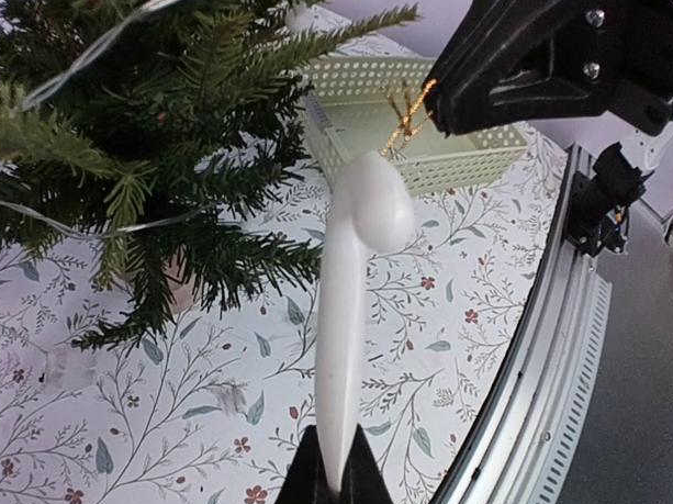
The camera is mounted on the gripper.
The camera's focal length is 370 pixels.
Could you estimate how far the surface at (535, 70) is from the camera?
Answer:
11.1 cm.
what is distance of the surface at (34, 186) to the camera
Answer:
13.5 cm.
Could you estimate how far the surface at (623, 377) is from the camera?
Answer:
39.3 cm.
